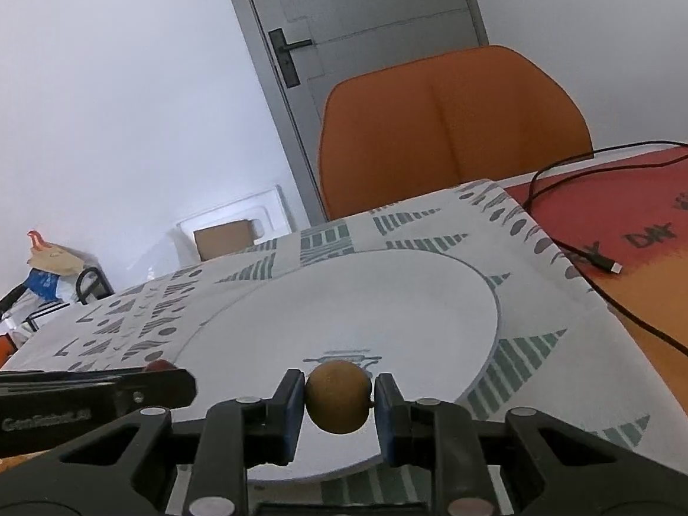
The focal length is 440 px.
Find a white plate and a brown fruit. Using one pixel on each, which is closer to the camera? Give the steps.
White plate: at (413, 315), depth ≈ 28.6 cm
Brown fruit: at (337, 401), depth ≈ 12.1 cm
Depths: 12.1 < 28.6
Closer to the camera: brown fruit
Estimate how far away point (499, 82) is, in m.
0.698
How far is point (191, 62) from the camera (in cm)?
150.0
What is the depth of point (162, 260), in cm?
165.2
